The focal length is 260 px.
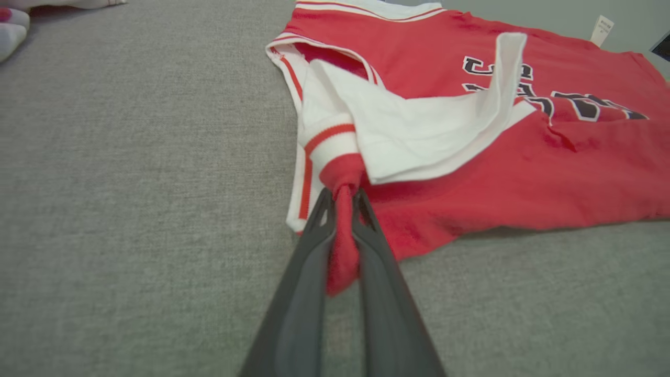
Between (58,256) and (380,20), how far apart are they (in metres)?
0.28

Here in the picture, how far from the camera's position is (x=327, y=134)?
100 mm

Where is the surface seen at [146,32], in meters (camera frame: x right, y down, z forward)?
(-0.143, -0.115, 0.187)

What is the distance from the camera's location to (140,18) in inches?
7.93

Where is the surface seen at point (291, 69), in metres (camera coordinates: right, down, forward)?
(-0.029, -0.076, 0.171)

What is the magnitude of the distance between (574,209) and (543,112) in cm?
6.9

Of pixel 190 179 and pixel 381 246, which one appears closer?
pixel 381 246

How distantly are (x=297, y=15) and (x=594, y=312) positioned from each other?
0.28 metres

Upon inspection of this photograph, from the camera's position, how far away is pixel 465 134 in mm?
124

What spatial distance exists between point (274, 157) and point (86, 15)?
227mm

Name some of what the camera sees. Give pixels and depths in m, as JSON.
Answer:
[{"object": "jersey", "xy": [523, 172], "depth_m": 0.142}]

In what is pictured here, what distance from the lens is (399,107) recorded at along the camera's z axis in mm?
129

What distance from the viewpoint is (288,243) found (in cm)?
10.9

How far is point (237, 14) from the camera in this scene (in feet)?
0.72

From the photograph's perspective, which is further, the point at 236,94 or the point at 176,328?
the point at 236,94

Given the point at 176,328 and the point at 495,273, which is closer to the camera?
the point at 176,328

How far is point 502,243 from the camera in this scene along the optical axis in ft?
0.41

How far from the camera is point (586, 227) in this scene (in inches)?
5.40
